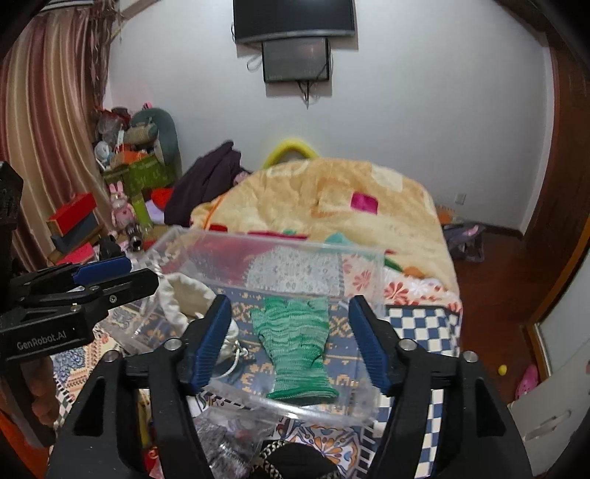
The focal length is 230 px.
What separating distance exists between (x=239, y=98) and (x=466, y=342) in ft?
6.298

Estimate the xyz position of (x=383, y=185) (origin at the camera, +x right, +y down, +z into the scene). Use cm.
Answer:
(30.8, -19.1, 67.8)

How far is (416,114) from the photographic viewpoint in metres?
1.102

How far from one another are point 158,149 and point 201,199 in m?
1.040

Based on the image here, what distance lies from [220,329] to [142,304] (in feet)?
0.620

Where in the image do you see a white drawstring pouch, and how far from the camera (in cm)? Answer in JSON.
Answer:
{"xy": [188, 299], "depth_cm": 18.6}

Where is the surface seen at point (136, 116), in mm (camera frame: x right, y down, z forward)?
(-1229, -1037, 1326)

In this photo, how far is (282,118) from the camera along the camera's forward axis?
4.341ft

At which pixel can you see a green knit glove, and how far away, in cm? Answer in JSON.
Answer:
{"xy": [295, 338], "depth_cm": 19.2}

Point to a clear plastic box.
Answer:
[368,401]

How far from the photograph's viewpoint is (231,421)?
153 millimetres

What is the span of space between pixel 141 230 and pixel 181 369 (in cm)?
105.0

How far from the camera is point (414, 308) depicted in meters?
0.234

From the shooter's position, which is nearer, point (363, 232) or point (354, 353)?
point (354, 353)

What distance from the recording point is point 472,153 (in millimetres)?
1120

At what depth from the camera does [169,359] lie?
6.4cm

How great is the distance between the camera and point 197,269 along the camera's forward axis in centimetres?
31.0

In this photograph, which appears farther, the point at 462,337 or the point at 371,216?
the point at 462,337

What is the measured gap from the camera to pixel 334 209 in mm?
625

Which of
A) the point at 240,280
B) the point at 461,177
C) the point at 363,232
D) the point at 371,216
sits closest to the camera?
the point at 240,280
